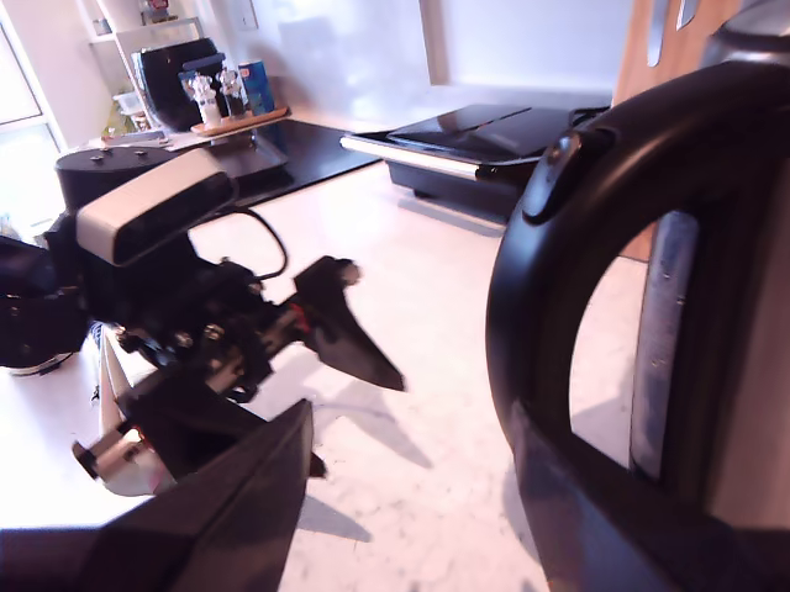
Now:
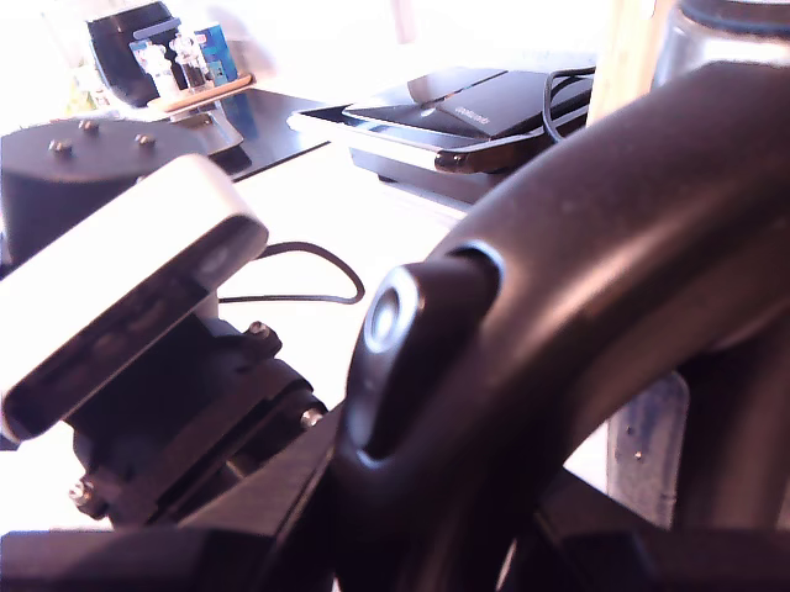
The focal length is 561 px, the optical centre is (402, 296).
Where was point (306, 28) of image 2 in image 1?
[345, 67]
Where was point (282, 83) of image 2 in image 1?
[316, 115]
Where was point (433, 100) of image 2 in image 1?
[467, 129]
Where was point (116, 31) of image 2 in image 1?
[166, 62]
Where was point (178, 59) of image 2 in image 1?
[222, 90]
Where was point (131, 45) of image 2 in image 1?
[180, 74]
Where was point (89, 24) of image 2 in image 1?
[142, 54]
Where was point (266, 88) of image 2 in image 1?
[301, 119]
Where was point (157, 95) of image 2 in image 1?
[200, 121]
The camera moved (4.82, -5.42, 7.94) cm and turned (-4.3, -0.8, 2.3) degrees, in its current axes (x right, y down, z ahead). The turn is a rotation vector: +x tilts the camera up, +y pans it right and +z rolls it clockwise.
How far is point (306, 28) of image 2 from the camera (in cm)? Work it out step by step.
Match in image 1: (345, 67)
Lens distortion: small
With the camera's turn undone = (345, 67) rotated by (4.3, 0.8, -2.3) degrees = (341, 19)
Shift in x = 341 - 306 = 35 px
Pixels from centre = 341 - 402 = -61 px
Depth = (focal length * move right - pixels from centre * move ahead) / shift = (561 * 4.82 - (-61) * 7.94) / 35 = (2704.02 - (-484.34)) / 35 = 3188.36 / 35 = 91.1 cm
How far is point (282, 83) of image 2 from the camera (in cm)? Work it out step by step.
Match in image 1: (316, 115)
Lens distortion: small
With the camera's turn undone = (316, 115) rotated by (4.3, 0.8, -2.3) degrees = (314, 71)
Shift in x = 314 - 282 = 32 px
Pixels from centre = 314 - 402 = -88 px
Depth = (focal length * move right - pixels from centre * move ahead) / shift = (561 * 4.82 - (-88) * 7.94) / 32 = (2704.02 - (-698.72)) / 32 = 3402.74 / 32 = 106.3 cm
